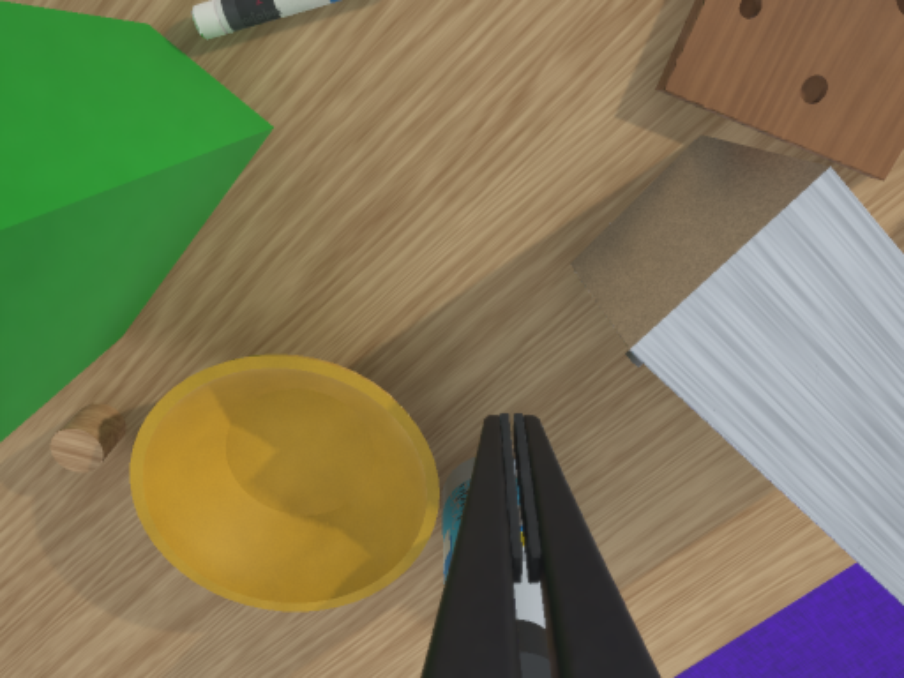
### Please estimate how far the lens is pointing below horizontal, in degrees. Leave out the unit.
67

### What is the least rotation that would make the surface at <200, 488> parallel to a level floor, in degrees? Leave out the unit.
46

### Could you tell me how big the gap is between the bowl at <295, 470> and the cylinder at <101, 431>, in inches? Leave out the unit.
0.8

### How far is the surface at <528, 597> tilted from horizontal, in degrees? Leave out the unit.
66

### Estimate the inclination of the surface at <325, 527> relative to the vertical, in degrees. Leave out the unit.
48

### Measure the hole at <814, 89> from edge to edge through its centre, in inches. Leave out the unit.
0.4

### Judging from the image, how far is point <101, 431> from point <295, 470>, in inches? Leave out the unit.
3.1

